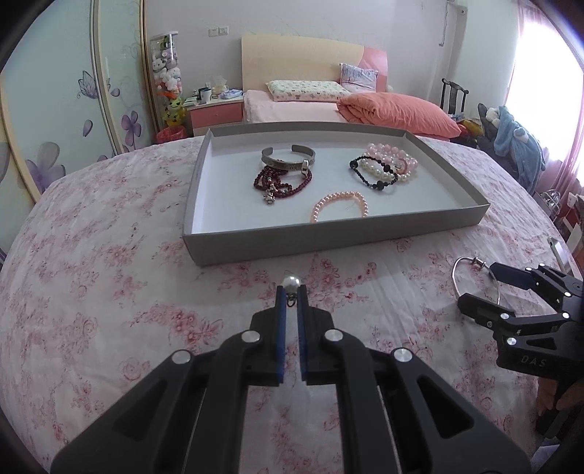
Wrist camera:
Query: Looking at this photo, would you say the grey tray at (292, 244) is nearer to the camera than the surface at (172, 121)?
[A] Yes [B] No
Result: A
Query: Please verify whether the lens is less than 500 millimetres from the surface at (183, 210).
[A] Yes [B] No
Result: A
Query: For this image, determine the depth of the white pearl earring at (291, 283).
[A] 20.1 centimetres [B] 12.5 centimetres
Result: B
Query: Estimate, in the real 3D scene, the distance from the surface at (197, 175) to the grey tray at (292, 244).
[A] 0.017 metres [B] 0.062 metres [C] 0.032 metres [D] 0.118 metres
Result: D
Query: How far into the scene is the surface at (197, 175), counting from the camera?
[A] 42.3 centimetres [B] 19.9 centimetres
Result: B
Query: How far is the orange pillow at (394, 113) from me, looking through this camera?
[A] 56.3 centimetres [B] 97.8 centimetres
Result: B
